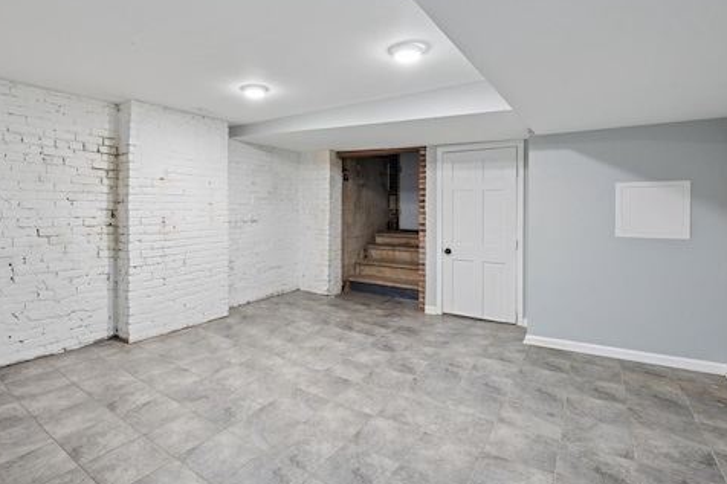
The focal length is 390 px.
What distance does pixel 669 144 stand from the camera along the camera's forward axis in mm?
3619

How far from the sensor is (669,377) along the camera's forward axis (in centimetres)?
357

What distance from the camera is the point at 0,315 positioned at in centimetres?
310

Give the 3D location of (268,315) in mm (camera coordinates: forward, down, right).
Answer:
(4997, 918, -1245)

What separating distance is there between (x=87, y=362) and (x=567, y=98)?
4.38m

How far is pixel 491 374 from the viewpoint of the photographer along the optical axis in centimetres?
351

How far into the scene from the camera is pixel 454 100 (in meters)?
3.46

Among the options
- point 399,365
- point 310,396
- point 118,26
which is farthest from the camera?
point 399,365

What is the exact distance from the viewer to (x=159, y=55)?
254 cm

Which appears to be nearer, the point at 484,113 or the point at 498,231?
the point at 484,113

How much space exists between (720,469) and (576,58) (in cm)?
231

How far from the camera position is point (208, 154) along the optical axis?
14.7 ft

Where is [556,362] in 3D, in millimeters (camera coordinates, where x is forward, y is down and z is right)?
(3815, 1060, 1701)

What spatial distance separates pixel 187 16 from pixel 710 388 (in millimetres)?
4531

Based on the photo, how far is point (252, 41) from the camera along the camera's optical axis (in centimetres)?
235

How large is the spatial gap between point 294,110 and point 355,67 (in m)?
1.48

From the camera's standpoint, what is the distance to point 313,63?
2.76 metres

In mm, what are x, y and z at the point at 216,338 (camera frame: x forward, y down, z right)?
(4113, 1005, -1580)

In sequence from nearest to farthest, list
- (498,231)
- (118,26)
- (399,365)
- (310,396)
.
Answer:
(118,26) → (310,396) → (399,365) → (498,231)

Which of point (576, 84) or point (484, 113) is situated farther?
point (484, 113)

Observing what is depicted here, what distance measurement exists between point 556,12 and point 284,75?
6.84 ft

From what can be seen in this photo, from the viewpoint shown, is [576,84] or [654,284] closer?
[576,84]

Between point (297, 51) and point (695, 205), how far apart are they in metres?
3.55
